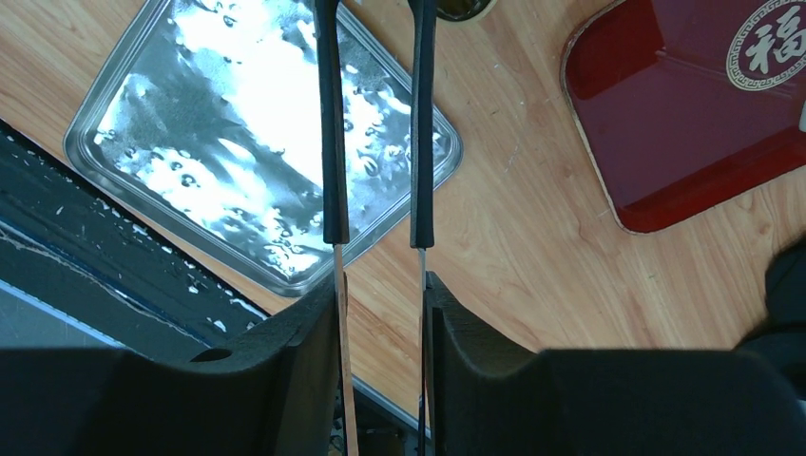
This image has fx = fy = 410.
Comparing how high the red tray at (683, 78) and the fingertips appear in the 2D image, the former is higher.
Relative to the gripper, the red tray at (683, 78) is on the right.
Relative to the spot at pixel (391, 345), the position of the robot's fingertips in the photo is higher.
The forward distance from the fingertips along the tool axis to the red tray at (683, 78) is 14.9 cm.
